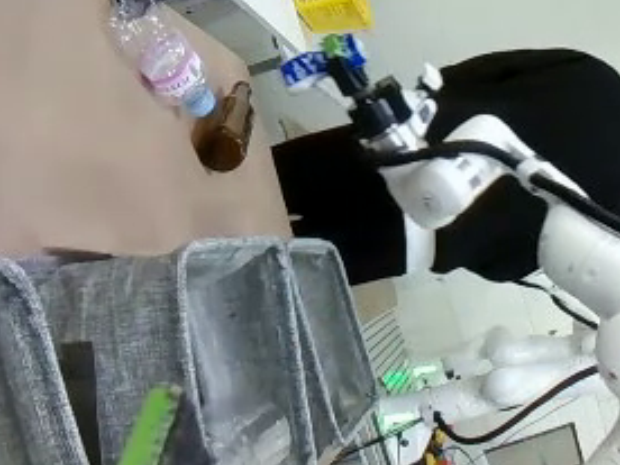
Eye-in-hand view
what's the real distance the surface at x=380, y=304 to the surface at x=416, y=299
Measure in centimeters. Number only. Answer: 83.9
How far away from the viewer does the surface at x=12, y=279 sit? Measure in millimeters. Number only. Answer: 373
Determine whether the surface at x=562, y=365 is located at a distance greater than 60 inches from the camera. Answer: yes
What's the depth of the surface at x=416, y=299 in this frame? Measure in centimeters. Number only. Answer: 355.0
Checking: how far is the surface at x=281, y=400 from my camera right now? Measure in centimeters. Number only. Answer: 72.0
